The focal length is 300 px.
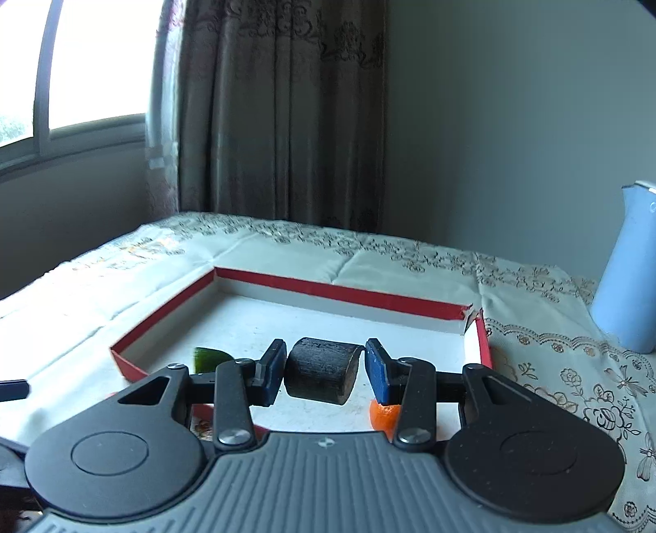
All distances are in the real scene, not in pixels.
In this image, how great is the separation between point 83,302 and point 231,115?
0.598m

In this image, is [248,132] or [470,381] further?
[248,132]

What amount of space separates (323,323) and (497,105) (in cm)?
98.6

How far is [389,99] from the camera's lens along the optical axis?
1106 millimetres

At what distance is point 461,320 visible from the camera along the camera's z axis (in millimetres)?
304

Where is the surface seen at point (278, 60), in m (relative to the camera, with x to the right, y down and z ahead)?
(-0.138, -0.635, 0.749)

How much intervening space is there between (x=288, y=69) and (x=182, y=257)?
2.186ft

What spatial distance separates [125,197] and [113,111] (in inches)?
11.02

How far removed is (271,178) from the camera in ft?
2.927

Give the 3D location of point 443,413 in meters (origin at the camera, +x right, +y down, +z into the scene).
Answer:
(0.093, 0.110, 0.211)

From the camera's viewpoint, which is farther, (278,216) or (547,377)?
(278,216)

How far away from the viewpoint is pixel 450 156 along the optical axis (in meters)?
1.006

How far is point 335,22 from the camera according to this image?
872mm

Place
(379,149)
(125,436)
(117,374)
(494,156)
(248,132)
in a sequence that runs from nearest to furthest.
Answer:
(125,436) → (117,374) → (248,132) → (494,156) → (379,149)

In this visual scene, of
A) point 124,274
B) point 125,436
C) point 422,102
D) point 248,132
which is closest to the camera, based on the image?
point 125,436

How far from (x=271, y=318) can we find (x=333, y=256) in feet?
0.631

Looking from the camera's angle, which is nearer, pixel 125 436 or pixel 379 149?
pixel 125 436

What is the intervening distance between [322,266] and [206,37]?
2.252ft

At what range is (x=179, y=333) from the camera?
0.299 metres

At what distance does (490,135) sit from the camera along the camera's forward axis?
86.9cm

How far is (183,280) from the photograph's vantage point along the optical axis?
40.8 centimetres

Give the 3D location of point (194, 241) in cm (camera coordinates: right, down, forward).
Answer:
(-24.1, -5.8, 52.9)

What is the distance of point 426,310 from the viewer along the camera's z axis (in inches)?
12.37
